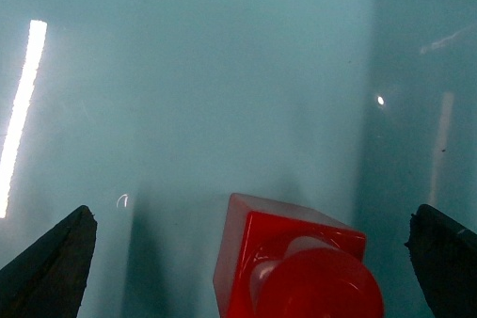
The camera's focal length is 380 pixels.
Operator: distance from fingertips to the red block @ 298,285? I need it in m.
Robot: 0.031 m
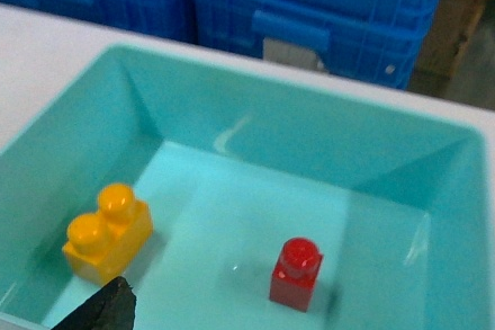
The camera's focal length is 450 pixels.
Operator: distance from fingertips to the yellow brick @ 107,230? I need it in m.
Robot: 0.241 m
